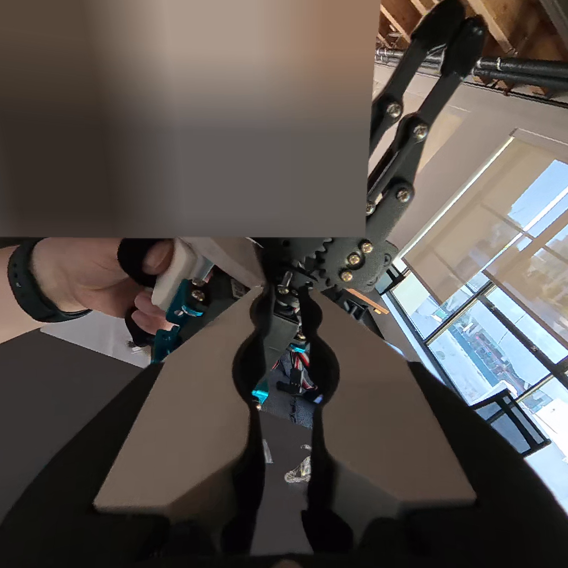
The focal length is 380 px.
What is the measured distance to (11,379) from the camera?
43.0 centimetres

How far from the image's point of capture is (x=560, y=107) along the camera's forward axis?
4133 millimetres

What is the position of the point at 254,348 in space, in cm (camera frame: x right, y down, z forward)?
(-0.8, 1.8, 10.1)

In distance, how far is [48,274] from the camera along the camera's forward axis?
0.817 ft

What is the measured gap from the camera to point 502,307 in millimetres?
3941

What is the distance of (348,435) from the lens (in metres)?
0.073

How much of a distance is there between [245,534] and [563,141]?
15.848 ft

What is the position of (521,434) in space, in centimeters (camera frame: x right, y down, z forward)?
(146.8, 94.1, 222.9)

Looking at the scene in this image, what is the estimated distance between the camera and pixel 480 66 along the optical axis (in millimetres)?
4438

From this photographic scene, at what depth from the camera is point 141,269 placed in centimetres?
19.6

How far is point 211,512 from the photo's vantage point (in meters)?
0.065

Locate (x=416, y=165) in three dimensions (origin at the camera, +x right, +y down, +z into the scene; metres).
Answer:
(0.048, -0.041, 0.140)

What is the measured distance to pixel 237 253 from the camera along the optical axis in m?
0.158
